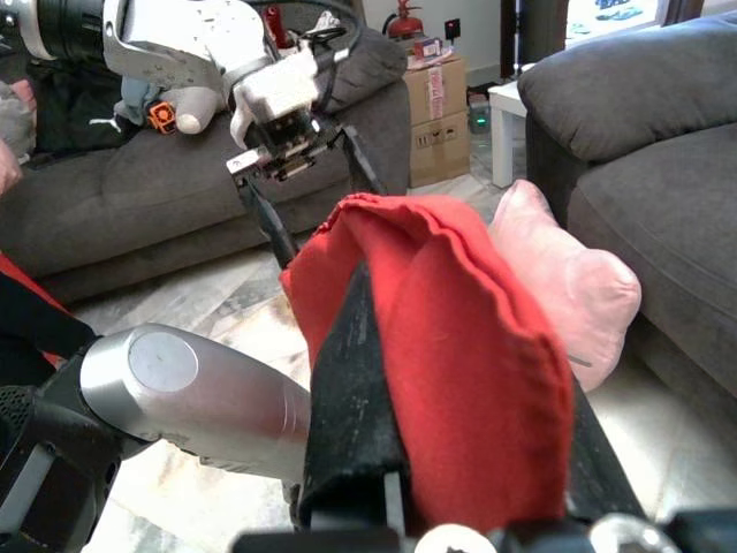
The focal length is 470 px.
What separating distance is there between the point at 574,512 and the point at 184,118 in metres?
1.27

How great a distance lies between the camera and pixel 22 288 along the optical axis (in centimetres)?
92.4

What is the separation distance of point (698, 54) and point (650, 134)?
0.20 meters

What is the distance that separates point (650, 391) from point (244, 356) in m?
0.83

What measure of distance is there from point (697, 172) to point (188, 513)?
107.6cm

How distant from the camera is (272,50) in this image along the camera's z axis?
301 millimetres

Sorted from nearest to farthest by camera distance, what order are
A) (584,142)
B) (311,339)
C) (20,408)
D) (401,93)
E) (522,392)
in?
(522,392)
(311,339)
(20,408)
(584,142)
(401,93)

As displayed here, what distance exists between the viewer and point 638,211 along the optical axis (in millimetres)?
743

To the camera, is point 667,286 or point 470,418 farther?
point 667,286

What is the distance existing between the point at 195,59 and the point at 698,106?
896mm

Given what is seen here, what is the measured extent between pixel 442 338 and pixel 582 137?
86.4cm

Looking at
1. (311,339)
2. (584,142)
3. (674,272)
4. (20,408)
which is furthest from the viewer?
(584,142)

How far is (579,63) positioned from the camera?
86.6 centimetres

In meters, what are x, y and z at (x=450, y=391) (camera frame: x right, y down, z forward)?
(0.013, 0.019, 0.074)

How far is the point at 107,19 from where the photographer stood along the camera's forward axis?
29.7cm

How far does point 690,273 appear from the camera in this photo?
658mm

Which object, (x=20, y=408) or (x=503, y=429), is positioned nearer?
(x=503, y=429)

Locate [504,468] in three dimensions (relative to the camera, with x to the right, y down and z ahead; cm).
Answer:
(2.0, 2.8, 6.7)

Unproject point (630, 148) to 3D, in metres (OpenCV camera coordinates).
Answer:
(0.463, -0.218, 0.823)

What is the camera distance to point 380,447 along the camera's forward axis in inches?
2.68

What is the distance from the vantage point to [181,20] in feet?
0.97

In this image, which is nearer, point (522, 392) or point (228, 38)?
point (522, 392)

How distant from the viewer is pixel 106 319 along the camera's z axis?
138.7cm
